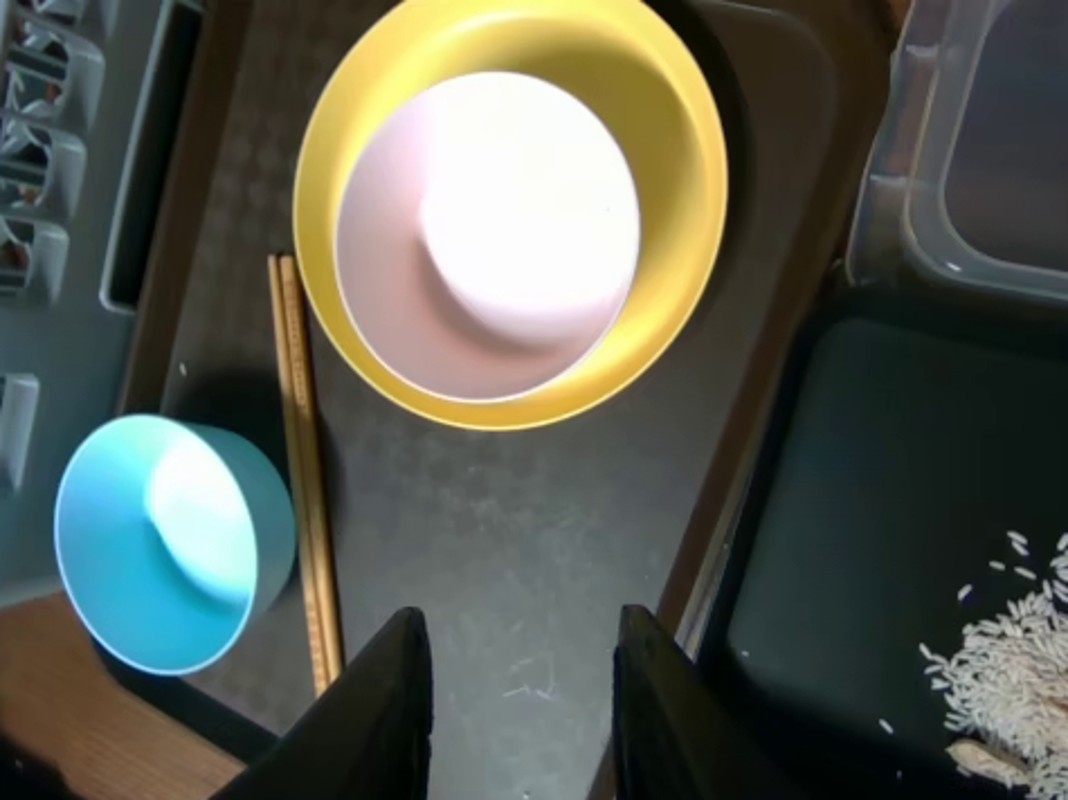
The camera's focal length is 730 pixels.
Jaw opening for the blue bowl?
11.5 cm
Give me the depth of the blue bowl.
37.7 cm
